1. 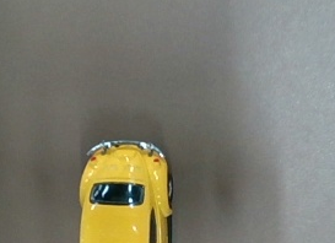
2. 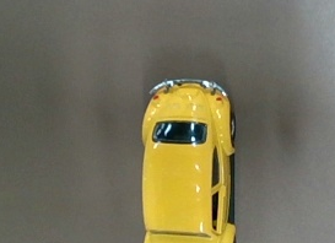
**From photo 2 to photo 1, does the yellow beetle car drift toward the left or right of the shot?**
left

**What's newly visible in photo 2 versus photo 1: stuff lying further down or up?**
down

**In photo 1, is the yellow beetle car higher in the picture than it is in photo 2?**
no

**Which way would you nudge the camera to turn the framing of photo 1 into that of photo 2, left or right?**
left

